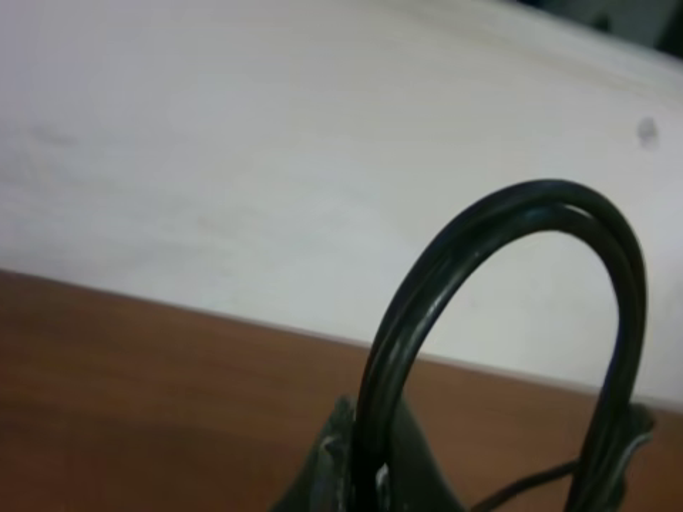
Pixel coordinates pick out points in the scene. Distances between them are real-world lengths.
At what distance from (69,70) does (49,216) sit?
15.8 cm

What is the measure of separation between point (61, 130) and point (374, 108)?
0.289 meters

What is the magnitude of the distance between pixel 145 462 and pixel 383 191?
32.1cm

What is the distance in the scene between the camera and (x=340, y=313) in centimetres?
55.0

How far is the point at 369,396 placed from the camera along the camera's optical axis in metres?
0.078

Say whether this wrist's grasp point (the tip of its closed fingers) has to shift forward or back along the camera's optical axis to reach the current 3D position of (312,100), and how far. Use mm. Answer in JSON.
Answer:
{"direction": "forward", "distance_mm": 322}

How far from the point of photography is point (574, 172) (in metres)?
0.438

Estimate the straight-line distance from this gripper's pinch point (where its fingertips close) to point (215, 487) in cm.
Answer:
35.8

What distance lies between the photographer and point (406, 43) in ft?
1.270

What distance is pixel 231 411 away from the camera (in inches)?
18.00

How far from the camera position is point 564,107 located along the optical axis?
0.405 m

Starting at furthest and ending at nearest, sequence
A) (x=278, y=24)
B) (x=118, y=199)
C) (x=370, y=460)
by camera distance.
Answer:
(x=118, y=199)
(x=278, y=24)
(x=370, y=460)

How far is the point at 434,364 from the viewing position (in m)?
0.576

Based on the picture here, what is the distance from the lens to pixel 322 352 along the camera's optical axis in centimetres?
55.0

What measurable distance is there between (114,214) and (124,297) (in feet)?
0.349

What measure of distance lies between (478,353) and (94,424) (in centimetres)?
42.0

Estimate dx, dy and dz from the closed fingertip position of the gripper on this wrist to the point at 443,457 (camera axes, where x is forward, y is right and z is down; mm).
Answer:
(372, 98, 174)

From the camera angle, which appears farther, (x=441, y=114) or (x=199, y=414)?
(x=199, y=414)

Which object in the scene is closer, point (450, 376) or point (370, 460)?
point (370, 460)

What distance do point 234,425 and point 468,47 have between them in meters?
0.403

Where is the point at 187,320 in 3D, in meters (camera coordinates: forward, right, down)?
(0.542, -0.174, 0.074)

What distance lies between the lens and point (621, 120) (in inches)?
16.06

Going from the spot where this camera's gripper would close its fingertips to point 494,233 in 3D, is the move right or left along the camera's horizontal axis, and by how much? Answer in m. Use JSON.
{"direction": "right", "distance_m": 0.020}

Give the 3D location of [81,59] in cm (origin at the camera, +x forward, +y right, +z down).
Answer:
(41.0, -22.0, -16.8)

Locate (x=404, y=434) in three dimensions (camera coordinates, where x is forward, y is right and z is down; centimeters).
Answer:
(7.3, 1.0, 2.9)

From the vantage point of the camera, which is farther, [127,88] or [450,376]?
[450,376]

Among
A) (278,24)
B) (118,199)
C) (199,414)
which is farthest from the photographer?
(118,199)
